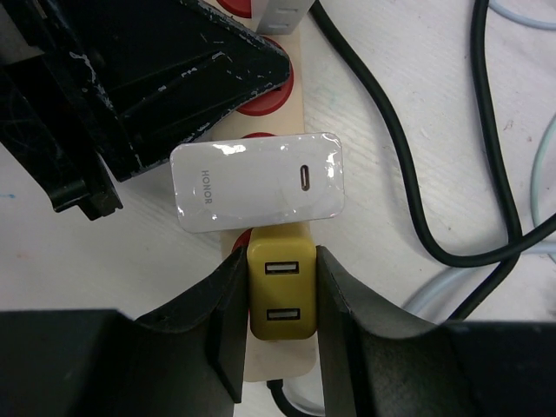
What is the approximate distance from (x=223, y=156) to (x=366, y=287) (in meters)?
0.059

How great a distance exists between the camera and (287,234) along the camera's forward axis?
129 millimetres

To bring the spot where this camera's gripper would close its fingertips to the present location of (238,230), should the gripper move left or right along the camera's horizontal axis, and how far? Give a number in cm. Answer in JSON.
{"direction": "left", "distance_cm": 2.1}

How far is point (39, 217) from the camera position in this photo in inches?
7.75

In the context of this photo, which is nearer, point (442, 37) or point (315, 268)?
point (315, 268)

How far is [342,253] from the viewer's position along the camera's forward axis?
7.94 inches

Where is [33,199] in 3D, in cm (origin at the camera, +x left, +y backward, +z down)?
(14.6, -19.5, -0.8)

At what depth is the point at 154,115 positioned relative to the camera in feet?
0.390

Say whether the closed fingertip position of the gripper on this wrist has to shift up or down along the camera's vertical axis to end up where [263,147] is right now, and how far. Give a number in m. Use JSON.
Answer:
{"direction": "up", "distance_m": 0.039}

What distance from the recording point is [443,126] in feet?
0.634

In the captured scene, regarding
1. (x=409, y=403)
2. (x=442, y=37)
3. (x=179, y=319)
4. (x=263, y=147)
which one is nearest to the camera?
(x=409, y=403)

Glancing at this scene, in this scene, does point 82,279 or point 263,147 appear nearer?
point 263,147

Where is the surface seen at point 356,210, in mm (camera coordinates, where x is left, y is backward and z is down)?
(-42, -199, -2)

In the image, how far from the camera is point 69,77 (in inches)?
3.39

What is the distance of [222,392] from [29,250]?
0.572 feet

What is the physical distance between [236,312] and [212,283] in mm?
16

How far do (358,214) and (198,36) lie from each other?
0.126m

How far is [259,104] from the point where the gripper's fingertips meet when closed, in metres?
0.069

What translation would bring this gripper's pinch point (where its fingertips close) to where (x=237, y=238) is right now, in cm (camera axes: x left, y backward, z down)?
(2.2, -1.6, -0.6)

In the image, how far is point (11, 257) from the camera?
7.86 inches

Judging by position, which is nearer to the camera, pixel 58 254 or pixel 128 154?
pixel 128 154

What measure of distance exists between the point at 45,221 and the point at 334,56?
191 millimetres

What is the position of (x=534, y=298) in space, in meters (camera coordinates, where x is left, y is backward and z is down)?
(-0.153, -0.207, 0.052)

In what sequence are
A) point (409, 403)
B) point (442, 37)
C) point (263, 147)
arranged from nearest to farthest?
point (409, 403)
point (263, 147)
point (442, 37)

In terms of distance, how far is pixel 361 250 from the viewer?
0.202 meters

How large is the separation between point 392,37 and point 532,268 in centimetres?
15.9

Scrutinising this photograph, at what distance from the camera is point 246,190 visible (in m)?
0.112
